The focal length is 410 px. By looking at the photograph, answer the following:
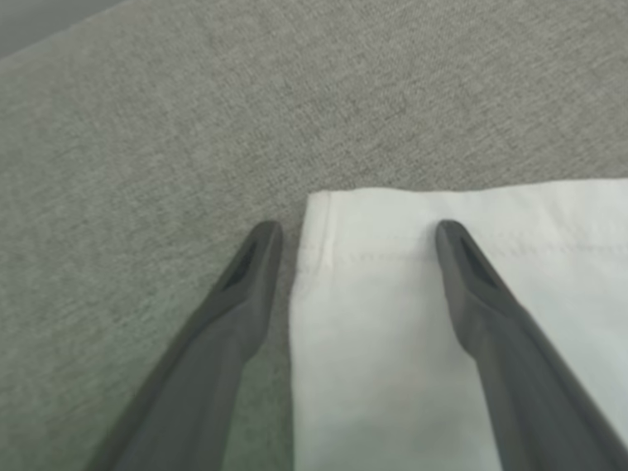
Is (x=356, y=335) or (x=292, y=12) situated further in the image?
(x=292, y=12)

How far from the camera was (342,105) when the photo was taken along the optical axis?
114 mm

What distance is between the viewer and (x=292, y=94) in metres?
0.117

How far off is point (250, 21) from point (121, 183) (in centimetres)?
6.3

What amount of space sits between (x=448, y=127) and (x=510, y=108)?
19mm

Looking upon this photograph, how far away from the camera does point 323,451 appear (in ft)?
0.322

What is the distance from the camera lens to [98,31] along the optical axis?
13.7 cm

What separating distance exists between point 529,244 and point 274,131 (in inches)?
3.01

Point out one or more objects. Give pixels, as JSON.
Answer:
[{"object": "white sleeve", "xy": [546, 317]}]

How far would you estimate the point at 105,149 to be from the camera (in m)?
0.124

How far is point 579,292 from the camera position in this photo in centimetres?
9.4

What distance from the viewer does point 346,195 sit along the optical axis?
10.8cm

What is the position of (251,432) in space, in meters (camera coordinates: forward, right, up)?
(0.101, -0.014, -0.046)

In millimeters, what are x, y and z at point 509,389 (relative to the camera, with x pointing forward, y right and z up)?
(63, 32, -25)

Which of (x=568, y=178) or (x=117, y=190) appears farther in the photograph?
(x=117, y=190)

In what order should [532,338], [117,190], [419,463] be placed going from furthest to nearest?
[117,190] > [419,463] > [532,338]

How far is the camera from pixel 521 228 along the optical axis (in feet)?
0.327

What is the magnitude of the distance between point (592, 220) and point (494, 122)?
0.037m
